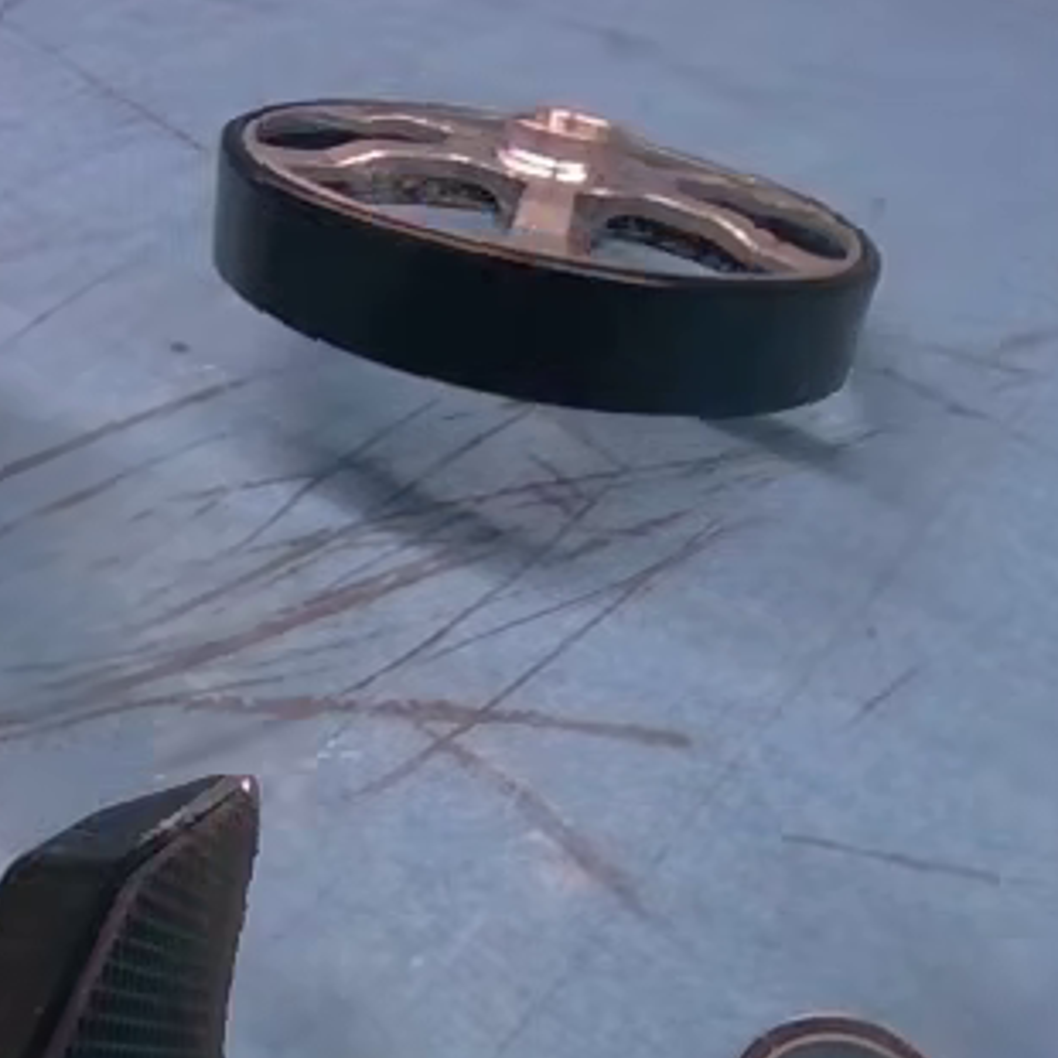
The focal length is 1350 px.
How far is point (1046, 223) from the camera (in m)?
0.230
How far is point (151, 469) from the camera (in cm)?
17.5
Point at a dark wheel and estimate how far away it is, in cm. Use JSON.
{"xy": [547, 257], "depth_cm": 14.3}
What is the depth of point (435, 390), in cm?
19.0
